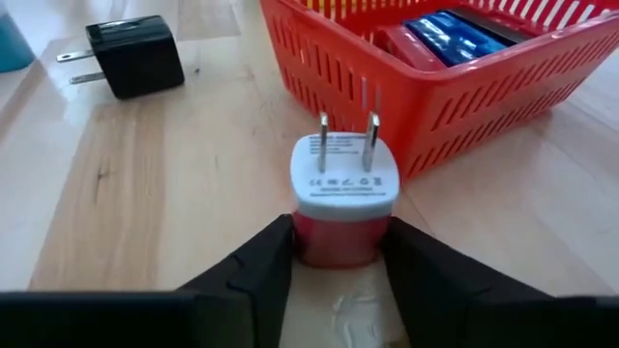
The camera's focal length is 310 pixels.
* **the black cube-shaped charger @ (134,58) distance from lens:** 145 millimeters.
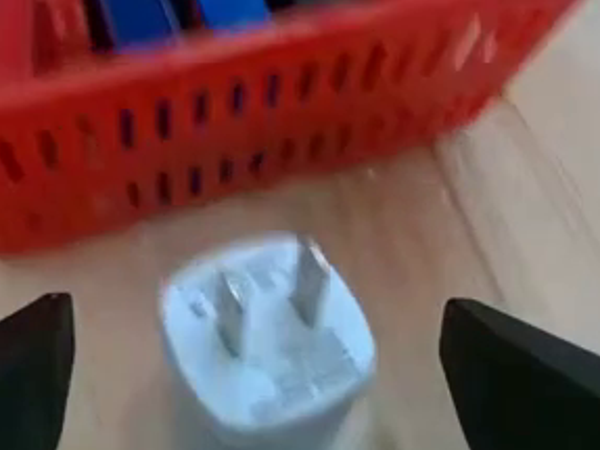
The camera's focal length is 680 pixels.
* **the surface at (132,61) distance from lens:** 103 millimeters.
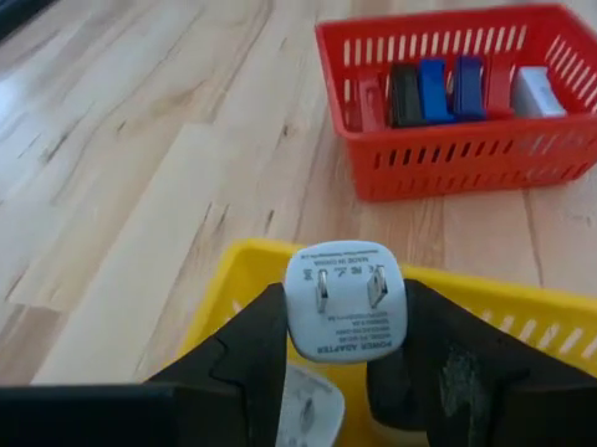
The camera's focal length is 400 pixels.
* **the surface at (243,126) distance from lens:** 280 millimeters.
